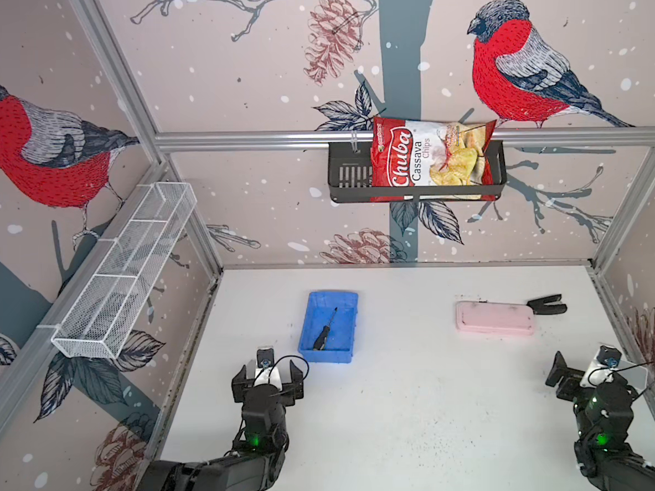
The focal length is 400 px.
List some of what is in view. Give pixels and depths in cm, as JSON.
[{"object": "white wire mesh shelf", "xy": [128, 260], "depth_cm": 81.4}, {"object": "red cassava chips bag", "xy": [408, 151], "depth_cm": 88.6}]
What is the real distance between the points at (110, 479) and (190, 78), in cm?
84.6
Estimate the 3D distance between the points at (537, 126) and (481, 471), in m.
0.80
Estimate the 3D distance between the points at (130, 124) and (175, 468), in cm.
77.5
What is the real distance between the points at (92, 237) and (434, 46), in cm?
78.8
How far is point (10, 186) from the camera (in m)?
0.62
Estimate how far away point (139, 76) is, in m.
0.85
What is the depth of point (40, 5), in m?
0.67
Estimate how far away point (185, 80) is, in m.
0.86
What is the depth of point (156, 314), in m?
0.98
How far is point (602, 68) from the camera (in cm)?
85.7
